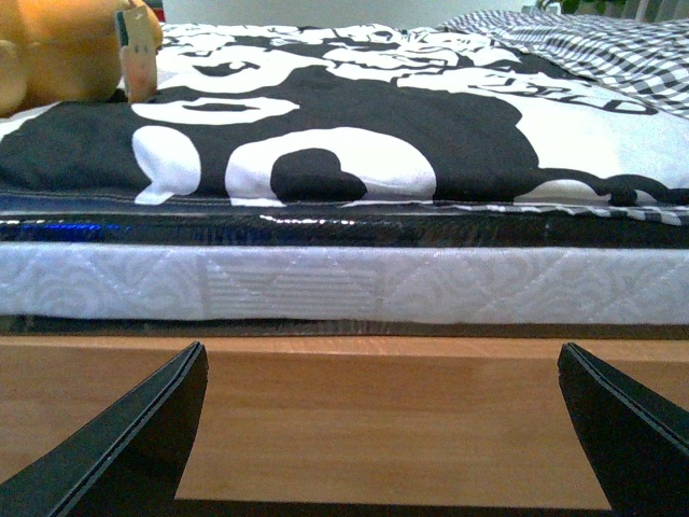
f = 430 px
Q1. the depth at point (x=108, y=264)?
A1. 9.4 inches.

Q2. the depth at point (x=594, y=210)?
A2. 9.2 inches.

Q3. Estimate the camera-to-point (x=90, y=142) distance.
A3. 10.1 inches.

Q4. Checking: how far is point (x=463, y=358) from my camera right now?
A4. 9.7 inches.

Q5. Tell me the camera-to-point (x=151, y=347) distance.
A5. 9.9 inches.

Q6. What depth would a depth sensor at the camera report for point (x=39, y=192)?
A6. 9.6 inches.

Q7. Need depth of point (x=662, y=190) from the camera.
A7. 9.4 inches.

